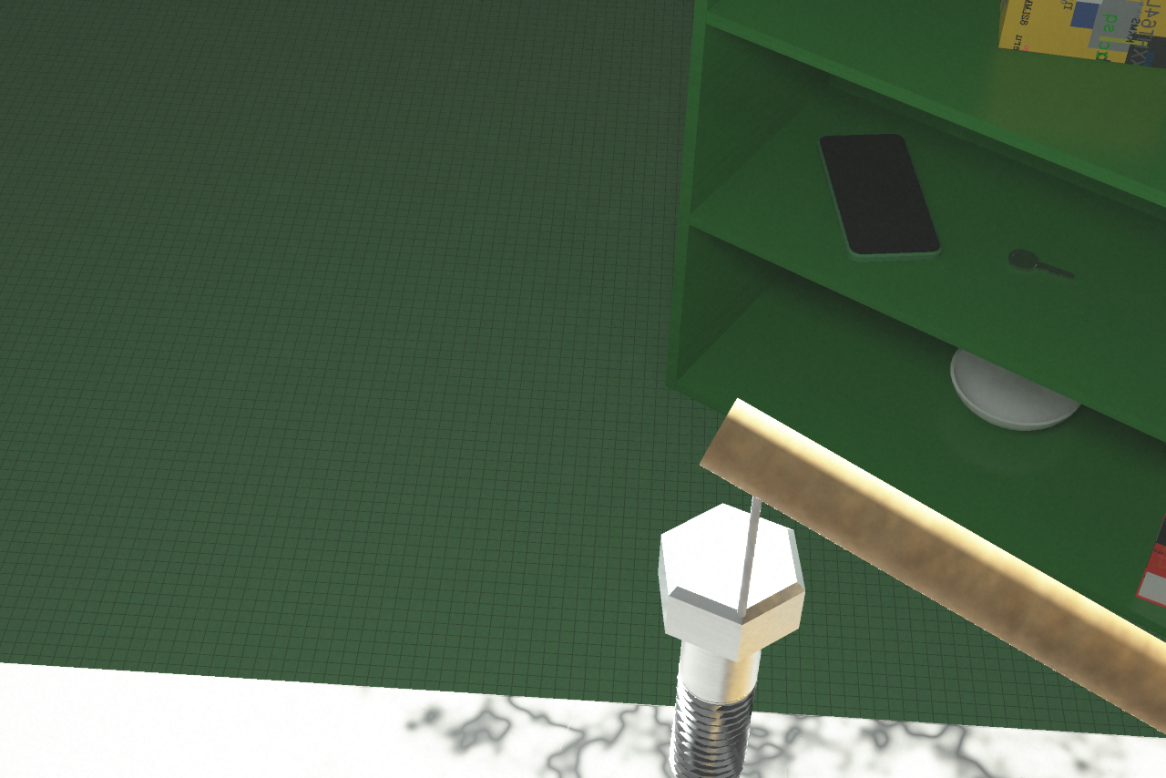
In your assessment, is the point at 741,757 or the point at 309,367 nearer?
the point at 741,757

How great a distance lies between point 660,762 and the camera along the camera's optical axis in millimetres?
531

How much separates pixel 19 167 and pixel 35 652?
0.610 m

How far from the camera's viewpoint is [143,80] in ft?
6.006

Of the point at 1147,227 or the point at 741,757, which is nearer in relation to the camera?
the point at 741,757

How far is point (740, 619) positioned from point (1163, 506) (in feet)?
3.940

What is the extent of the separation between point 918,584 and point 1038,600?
0.018 m

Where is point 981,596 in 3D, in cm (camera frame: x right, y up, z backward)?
(6.2, -3.2, -26.9)

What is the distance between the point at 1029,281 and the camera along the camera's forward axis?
1329mm

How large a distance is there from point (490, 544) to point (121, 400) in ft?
1.182

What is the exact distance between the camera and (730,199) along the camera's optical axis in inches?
54.85

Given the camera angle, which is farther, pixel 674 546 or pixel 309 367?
pixel 309 367

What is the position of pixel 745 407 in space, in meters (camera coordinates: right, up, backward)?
(0.026, -0.003, -0.277)

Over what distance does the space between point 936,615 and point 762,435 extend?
1.116 metres

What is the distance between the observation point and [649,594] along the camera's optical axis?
4.453ft

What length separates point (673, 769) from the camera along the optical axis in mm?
361

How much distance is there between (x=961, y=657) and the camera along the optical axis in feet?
4.332

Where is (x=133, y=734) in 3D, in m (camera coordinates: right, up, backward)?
(-0.139, -0.107, -0.535)

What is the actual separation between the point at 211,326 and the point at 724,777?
4.164 feet

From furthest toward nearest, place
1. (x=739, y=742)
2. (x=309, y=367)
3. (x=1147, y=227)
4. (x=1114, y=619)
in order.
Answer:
(x=309, y=367) → (x=1147, y=227) → (x=739, y=742) → (x=1114, y=619)

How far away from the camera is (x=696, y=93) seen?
4.257 feet

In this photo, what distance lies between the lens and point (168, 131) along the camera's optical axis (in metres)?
1.769

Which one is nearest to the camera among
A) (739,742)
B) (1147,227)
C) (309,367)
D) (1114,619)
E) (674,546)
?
(1114,619)
